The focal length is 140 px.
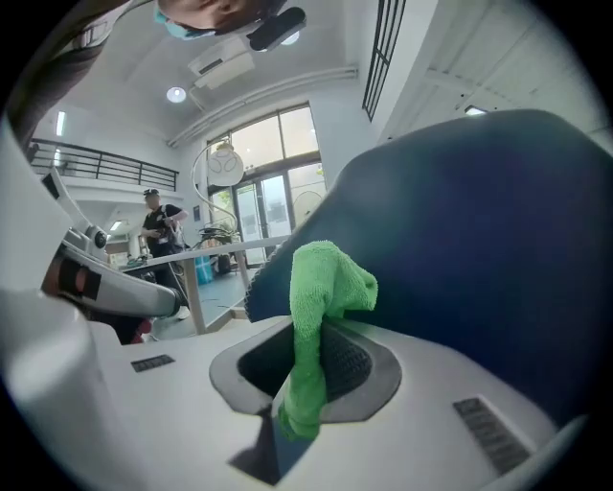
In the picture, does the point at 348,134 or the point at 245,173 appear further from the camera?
the point at 245,173

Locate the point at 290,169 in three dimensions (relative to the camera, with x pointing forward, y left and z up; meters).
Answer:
(3.408, 0.428, 1.934)

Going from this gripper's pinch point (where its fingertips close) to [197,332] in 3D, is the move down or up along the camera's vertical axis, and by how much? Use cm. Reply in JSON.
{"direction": "down", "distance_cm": 26.3}

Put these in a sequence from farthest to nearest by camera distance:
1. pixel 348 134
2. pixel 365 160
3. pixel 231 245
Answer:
pixel 348 134 → pixel 231 245 → pixel 365 160

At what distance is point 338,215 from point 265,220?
373.3cm

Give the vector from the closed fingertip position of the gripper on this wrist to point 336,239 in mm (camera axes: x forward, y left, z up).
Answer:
(49, -38, 60)

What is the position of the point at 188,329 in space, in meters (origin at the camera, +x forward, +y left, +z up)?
(1.106, 1.213, -0.849)

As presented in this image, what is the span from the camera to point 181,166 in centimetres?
361.7

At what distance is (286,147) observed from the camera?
3.365 m

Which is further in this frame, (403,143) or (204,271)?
(204,271)

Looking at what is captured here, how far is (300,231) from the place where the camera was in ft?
0.590

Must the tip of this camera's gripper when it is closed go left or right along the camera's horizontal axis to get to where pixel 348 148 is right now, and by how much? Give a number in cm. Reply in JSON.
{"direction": "right", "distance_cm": 92.8}

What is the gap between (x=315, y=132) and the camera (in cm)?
300.2

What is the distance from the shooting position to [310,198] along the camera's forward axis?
331.4 centimetres

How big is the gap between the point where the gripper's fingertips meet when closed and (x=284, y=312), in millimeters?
71

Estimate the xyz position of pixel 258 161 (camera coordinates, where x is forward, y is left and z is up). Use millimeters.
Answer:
(3529, 1351, 2299)

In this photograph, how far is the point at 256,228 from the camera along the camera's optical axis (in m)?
3.731

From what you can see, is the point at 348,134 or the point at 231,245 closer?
the point at 231,245

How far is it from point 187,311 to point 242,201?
3103mm

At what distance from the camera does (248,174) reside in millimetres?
3540

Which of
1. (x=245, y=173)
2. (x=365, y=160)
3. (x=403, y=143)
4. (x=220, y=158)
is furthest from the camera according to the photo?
(x=245, y=173)

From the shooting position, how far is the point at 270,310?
17.3cm

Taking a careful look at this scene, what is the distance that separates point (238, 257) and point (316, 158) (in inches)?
134.13

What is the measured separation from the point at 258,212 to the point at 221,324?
3.508m

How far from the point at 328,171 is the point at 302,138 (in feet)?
4.139

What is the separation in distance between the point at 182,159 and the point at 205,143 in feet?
3.332

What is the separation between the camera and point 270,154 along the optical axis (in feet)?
11.338
